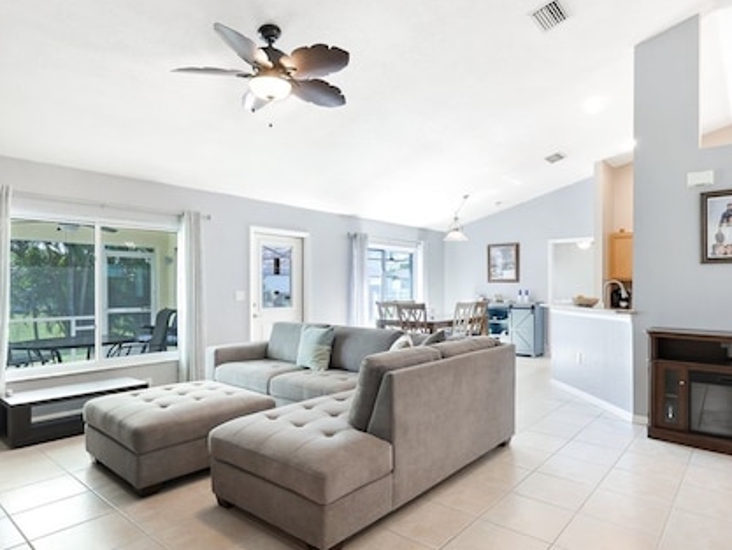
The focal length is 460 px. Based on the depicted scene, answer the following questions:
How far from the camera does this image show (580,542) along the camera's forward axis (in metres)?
2.06

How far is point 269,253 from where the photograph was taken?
620 cm

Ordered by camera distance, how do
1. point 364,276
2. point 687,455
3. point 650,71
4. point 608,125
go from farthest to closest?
point 364,276 > point 608,125 > point 650,71 > point 687,455

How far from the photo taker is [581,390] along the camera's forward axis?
15.5 feet

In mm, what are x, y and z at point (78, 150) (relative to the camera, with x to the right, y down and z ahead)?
(-2462, -1061, 4149)

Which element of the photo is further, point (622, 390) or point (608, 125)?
point (608, 125)

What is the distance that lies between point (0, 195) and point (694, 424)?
575cm

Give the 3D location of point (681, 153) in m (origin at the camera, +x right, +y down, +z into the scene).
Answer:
(2.59, -0.98, 3.65)

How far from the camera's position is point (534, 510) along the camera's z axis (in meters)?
2.37

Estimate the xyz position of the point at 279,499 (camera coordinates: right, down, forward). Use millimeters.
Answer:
(-394, 1053, 2128)

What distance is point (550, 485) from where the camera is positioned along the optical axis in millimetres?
2659

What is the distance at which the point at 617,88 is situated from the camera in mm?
4394

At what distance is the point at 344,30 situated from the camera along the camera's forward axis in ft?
10.3

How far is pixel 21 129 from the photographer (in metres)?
3.72

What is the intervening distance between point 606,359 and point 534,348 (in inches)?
124

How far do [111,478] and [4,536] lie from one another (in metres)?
0.68

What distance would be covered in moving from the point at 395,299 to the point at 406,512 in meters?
6.19

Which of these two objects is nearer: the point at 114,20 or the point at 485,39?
the point at 114,20

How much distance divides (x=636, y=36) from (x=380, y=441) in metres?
3.79

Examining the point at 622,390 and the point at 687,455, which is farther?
the point at 622,390

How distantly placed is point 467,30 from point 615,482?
316 cm

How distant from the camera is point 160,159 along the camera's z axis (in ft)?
14.8

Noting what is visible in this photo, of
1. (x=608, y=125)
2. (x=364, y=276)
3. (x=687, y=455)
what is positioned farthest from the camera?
(x=364, y=276)
